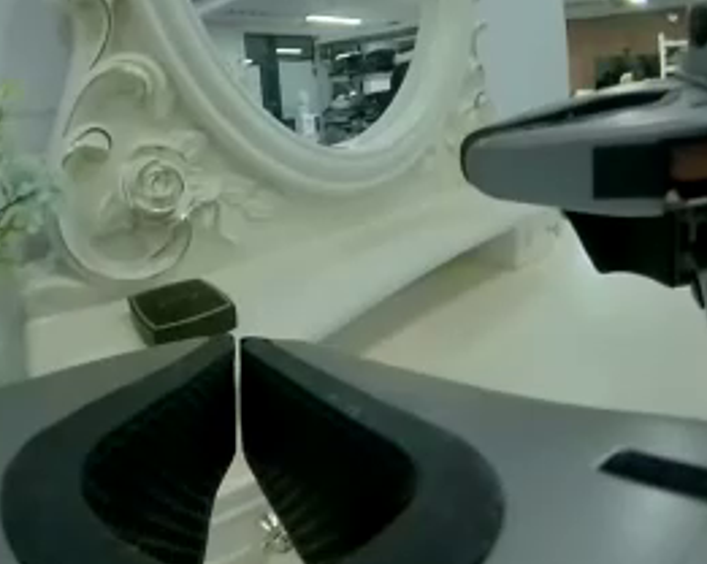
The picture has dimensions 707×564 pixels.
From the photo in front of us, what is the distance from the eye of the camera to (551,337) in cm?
44.8

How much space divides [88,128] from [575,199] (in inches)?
11.57

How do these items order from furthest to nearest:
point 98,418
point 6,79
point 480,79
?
point 480,79
point 6,79
point 98,418

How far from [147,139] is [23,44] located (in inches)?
5.21

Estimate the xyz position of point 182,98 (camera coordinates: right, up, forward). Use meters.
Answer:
(-0.131, 0.141, 0.279)

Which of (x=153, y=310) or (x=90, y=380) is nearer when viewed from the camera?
(x=90, y=380)

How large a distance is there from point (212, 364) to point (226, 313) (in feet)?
0.61

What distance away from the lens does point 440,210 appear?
1.826 ft

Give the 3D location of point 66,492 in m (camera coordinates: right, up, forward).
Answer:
(-0.037, -0.032, 0.049)

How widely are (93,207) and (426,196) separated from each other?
0.43m

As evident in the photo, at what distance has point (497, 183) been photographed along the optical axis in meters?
0.17

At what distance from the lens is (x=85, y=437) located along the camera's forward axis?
0.06 meters

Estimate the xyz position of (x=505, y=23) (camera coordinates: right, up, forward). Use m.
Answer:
(0.303, 0.438, 0.658)

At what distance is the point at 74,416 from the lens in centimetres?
6.4

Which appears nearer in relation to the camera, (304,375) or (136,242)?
(304,375)

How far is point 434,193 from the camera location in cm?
58.1

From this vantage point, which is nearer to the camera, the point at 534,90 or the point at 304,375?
the point at 304,375

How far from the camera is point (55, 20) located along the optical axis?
0.711 ft

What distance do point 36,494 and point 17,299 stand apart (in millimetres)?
289

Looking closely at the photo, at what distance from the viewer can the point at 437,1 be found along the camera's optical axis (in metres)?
0.51

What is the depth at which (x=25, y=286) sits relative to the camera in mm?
248

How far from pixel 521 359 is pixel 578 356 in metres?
0.06

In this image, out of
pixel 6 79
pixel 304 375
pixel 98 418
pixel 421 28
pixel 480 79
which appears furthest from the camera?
pixel 480 79
